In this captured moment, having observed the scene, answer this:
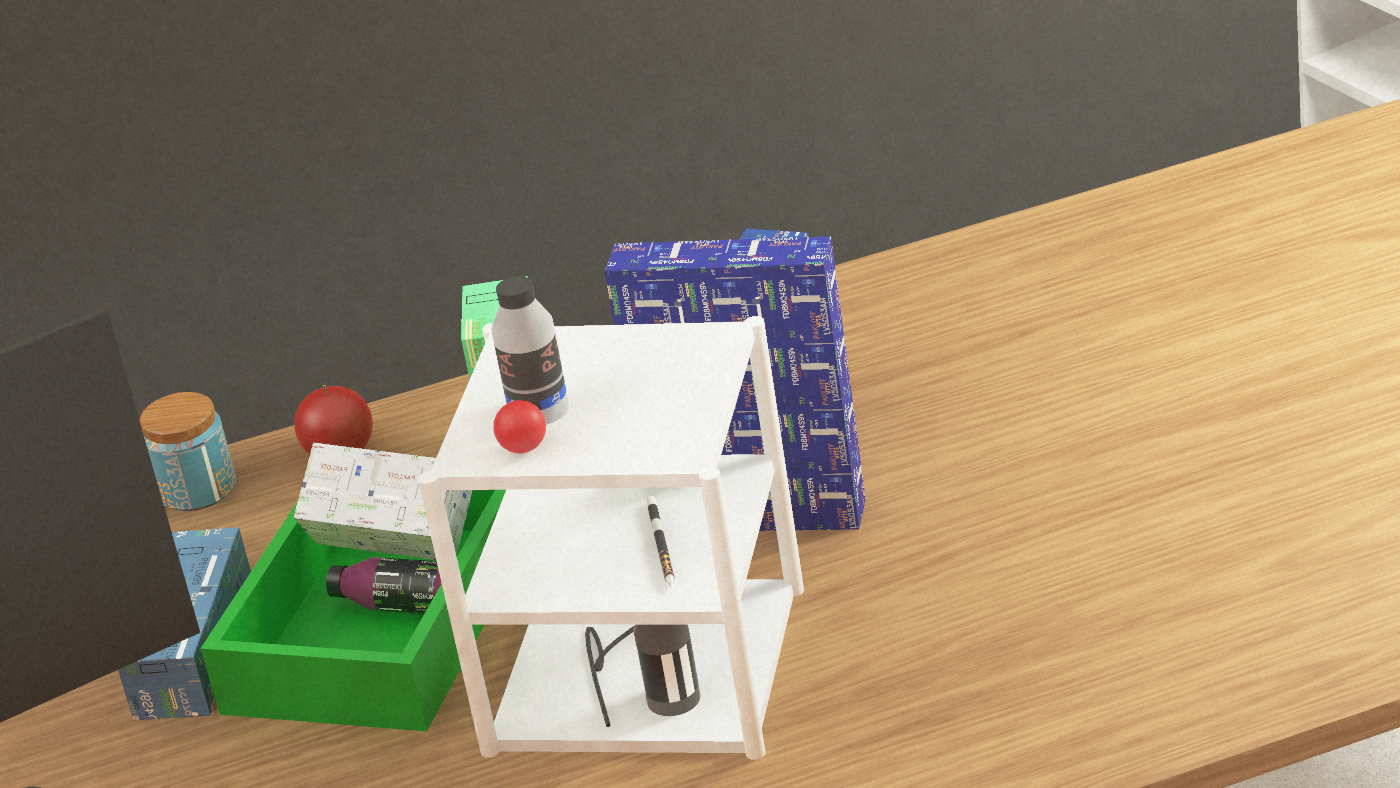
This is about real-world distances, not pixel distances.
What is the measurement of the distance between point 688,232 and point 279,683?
0.989 meters

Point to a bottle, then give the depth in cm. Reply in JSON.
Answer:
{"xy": [667, 668], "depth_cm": 251.1}

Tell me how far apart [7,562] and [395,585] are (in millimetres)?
427

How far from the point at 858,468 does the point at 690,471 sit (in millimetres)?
427

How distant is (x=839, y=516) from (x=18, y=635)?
76.2 cm

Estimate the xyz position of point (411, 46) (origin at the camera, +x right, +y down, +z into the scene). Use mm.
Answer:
(-310, -373, 3194)

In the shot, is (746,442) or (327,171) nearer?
(746,442)

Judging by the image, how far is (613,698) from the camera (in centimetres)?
257.0

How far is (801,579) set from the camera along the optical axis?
2675mm

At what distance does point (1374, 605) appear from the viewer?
255.4 cm

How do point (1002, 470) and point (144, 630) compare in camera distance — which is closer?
point (144, 630)

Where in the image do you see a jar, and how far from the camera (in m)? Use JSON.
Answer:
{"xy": [188, 451], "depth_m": 2.890}

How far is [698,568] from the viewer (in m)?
2.478

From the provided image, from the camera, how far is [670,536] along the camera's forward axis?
252.2 cm

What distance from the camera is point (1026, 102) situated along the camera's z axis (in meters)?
3.481

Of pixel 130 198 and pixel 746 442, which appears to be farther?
pixel 130 198

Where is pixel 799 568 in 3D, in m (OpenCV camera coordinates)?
(0.089, 0.157, 2.668)

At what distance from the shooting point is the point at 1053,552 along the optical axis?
2680 millimetres

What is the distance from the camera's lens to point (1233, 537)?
266.2 cm
